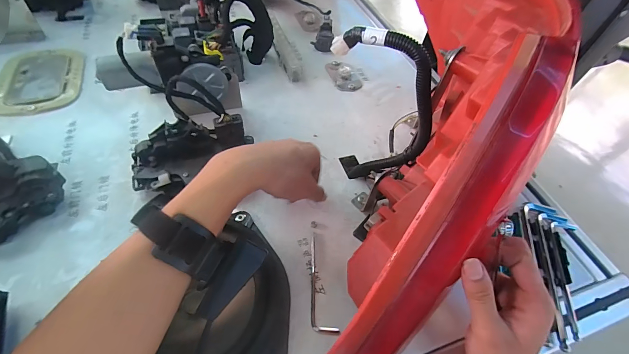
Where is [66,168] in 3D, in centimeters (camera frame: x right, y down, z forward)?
(-31.4, -1.1, 39.0)

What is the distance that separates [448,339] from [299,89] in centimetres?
41.4

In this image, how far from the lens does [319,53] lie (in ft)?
1.955

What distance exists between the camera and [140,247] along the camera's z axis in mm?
227

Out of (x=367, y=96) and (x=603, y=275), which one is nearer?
(x=603, y=275)

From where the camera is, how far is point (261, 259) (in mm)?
269

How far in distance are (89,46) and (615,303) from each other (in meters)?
0.858

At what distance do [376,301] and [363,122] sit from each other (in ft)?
1.007

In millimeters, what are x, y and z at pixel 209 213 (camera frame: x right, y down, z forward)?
(-83, 29, 245)

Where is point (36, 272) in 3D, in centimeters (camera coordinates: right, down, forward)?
(-28.1, 9.6, 31.1)

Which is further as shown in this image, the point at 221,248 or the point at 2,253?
the point at 2,253

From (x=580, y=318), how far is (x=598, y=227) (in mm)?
1067

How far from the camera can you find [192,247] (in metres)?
0.236

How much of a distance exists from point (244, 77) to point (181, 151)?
0.224 m

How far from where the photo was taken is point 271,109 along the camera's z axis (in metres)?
0.488

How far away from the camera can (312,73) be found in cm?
55.6

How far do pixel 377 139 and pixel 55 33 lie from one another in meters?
0.615

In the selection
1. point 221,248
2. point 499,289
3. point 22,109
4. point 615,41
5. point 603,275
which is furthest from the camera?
point 615,41

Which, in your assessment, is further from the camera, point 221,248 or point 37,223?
point 37,223

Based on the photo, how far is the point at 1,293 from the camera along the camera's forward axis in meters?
0.279

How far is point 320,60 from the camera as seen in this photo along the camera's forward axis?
0.581 metres

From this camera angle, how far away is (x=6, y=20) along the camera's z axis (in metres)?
0.521

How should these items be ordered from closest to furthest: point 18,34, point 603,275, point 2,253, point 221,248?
point 221,248
point 2,253
point 603,275
point 18,34
